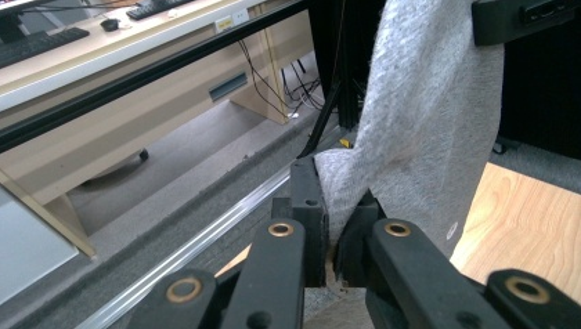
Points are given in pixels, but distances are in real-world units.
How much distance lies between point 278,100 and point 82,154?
96.3 cm

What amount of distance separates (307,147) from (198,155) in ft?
2.026

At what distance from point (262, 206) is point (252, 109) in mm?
808

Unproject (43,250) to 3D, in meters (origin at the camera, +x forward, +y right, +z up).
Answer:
(1.118, -0.926, -0.324)

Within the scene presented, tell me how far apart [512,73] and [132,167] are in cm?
185.3

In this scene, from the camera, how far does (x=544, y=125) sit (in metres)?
1.159

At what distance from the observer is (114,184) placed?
160.5 cm

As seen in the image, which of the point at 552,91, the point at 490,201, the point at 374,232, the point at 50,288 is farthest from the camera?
the point at 50,288

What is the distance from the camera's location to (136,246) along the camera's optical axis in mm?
1273

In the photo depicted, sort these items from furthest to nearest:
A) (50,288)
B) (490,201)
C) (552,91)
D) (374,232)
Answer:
(50,288) > (552,91) > (490,201) > (374,232)

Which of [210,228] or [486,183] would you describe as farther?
[210,228]

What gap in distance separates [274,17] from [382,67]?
1092 mm

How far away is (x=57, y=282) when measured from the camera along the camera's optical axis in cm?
119.8

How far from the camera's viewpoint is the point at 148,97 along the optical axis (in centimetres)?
118.9

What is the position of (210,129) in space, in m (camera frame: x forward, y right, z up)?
(1.846, -0.488, 0.217)

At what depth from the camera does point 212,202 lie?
138.9cm

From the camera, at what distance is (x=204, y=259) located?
1.184 meters

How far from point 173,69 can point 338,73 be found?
0.805 meters

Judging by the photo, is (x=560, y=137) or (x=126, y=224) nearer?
(x=560, y=137)

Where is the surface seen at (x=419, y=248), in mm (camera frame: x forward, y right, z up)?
(67, 29, -19)

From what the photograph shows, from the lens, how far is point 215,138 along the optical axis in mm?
1762

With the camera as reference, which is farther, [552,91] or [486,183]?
[552,91]

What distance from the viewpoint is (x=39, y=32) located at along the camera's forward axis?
1253 millimetres
